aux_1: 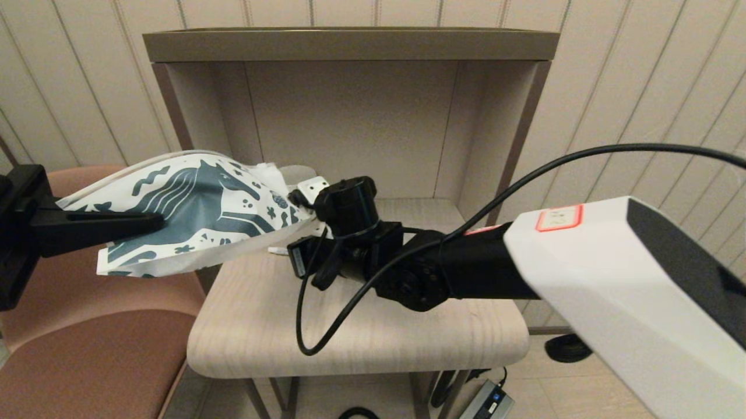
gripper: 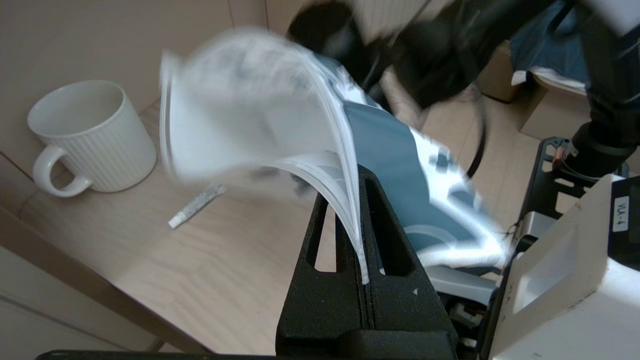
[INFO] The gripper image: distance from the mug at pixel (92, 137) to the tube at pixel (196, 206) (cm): 12.2
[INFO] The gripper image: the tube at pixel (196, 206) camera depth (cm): 37.2
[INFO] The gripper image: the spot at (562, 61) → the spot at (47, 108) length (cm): 145.0
